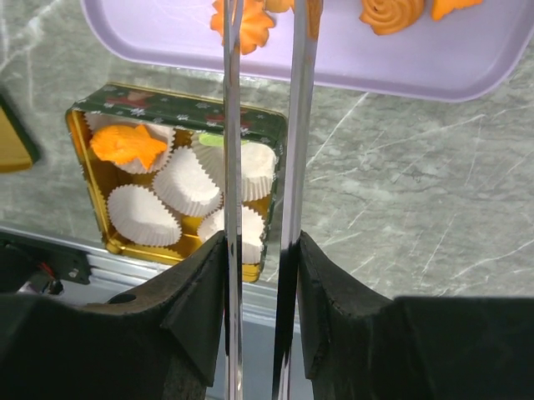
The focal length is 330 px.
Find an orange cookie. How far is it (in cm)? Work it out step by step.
Location: (388, 17)
Endpoints: (360, 17), (419, 17)
Span in the image = 419 − 360 = 59 px
Physical span ≈ 3.7 cm
Distance = focal length × physical span ÷ span in the image = 330 × 3.7 ÷ 59 = 20.7 cm
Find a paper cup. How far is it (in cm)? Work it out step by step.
Location: (139, 217)
Endpoints: (113, 190), (168, 245)
Span in the image = √((168 − 113)² + (245 − 190)²) = 78 px
Physical span ≈ 8.3 cm
Distance = focal length × physical span ÷ span in the image = 330 × 8.3 ÷ 78 = 35.1 cm
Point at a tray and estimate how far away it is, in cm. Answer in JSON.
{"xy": [453, 58], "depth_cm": 22.9}
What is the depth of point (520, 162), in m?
0.272
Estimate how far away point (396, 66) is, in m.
0.239
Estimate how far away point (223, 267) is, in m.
0.130
